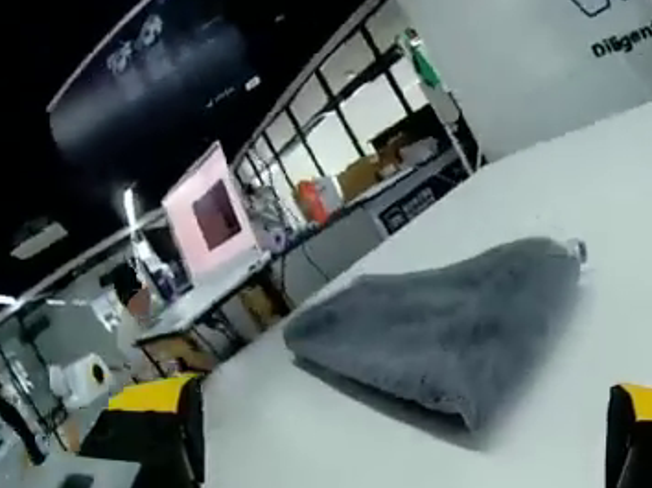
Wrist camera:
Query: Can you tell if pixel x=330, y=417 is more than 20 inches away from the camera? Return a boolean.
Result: False
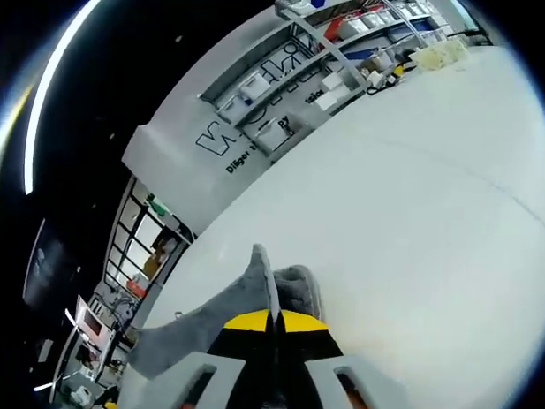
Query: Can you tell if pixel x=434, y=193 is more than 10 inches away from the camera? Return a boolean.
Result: False
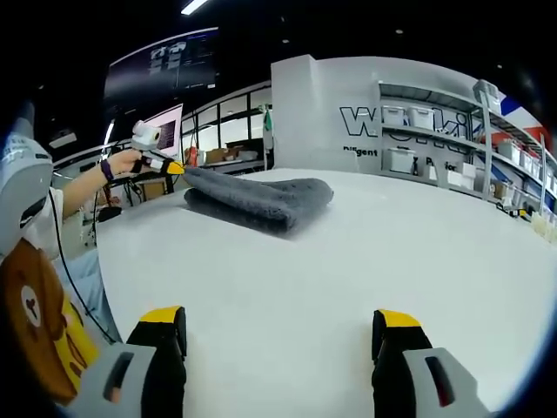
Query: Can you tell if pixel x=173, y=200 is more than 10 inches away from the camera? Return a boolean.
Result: True
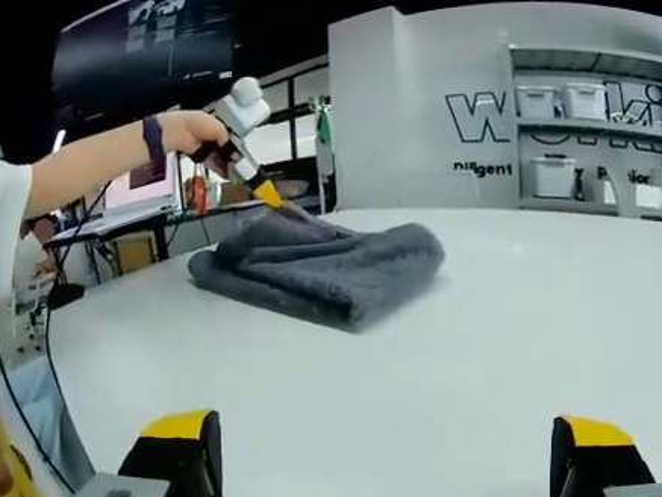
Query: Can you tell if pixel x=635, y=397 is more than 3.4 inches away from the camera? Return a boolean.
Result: True
